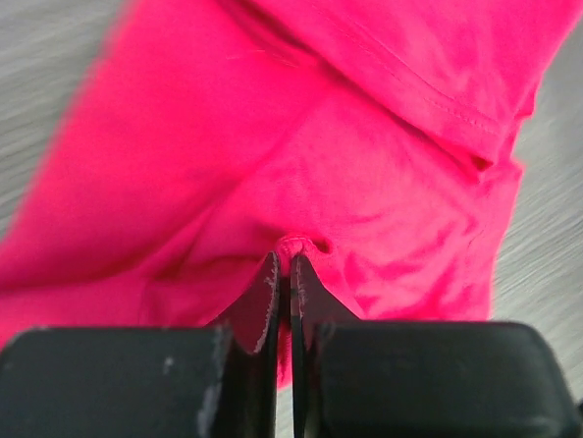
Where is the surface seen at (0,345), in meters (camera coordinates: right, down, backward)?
(-0.112, 0.049, -0.149)

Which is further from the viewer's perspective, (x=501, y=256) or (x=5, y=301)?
(x=501, y=256)

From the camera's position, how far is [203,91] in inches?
6.41

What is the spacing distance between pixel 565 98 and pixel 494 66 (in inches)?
2.54

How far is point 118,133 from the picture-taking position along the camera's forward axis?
0.515ft

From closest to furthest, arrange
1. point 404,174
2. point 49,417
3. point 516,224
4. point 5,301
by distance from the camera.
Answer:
point 49,417 → point 5,301 → point 404,174 → point 516,224

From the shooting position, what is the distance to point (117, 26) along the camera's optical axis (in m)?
0.15

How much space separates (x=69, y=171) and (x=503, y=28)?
223 mm

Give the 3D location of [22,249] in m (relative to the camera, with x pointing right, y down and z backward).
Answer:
(-0.106, 0.012, -0.152)

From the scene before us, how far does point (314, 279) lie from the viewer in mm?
115

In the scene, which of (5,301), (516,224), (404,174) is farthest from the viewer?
(516,224)

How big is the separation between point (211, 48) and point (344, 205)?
9.1 cm

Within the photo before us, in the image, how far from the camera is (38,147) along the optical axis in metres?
0.15

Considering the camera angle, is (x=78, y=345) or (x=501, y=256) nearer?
(x=78, y=345)

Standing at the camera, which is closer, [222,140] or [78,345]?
[78,345]

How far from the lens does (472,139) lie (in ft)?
0.64

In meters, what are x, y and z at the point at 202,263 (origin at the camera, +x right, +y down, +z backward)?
(-0.039, 0.020, -0.169)

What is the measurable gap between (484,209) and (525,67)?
8.1 centimetres

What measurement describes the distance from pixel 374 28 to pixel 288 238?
10.3 centimetres

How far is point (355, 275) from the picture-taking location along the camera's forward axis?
18.7cm

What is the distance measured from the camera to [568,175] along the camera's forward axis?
0.24 metres

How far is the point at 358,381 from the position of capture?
0.03m
